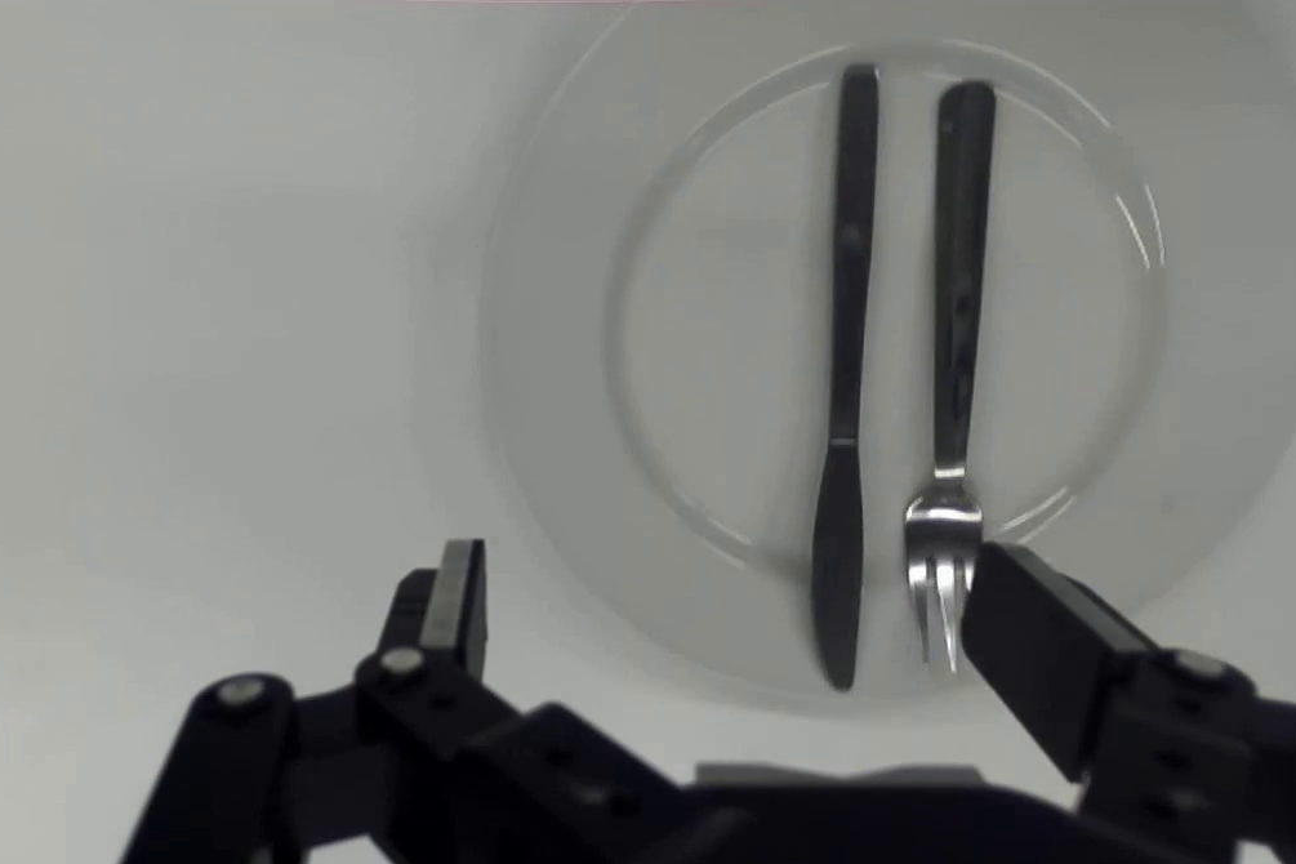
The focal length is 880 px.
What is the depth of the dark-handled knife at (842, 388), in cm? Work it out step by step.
Actual size ≈ 21.4 cm
Edges: (832, 686), (854, 65)
Apparent size = √((854 − 832)² + (686 − 65)²) = 621 px
Depth = focal length × actual size ÷ apparent size = 880 × 21.4 ÷ 621 = 30.3 cm
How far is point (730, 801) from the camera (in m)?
0.084
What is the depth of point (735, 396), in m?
0.306
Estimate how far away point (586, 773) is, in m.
0.088
